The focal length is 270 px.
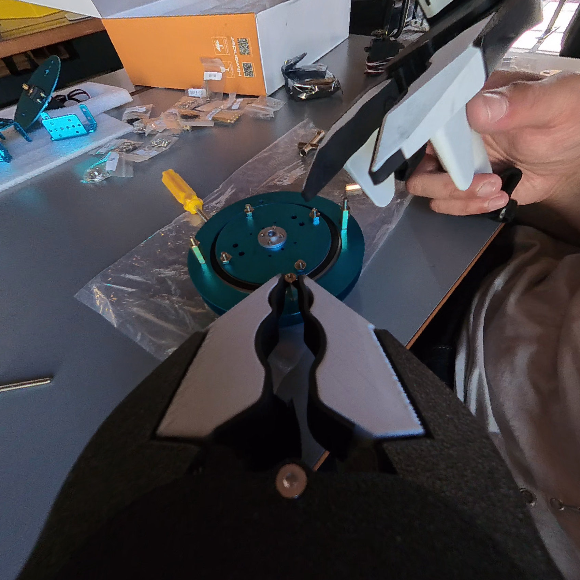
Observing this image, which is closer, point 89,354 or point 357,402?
point 357,402

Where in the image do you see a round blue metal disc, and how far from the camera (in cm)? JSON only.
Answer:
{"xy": [250, 244], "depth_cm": 17.2}

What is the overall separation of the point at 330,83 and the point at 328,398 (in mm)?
446

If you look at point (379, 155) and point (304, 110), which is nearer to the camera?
point (379, 155)

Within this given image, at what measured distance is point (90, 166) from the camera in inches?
13.37

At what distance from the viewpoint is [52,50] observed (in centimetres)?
102.3

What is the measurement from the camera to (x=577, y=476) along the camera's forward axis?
128 mm

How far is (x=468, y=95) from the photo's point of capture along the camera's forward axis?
0.114 meters

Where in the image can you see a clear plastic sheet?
[144,287]

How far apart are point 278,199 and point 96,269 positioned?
16.2 centimetres

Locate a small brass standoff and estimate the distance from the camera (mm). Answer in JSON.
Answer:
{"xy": [289, 277], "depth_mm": 143}

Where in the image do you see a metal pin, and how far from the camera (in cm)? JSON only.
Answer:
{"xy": [17, 387], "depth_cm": 16.9}

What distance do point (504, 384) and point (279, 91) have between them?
0.472 m

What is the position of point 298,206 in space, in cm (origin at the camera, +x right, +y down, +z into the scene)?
(0.6, -5.6, 18.9)

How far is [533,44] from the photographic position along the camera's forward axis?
105.53 inches

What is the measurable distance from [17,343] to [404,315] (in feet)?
0.863

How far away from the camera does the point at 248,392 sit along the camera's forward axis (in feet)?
0.236

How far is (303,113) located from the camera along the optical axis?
1.245 ft

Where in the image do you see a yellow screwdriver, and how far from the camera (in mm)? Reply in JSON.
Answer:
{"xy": [182, 192], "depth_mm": 262}

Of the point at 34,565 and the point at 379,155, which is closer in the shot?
the point at 34,565

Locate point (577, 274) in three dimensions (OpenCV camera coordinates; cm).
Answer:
(20.1, -1.0, 18.8)

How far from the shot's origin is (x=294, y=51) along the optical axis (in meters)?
0.445
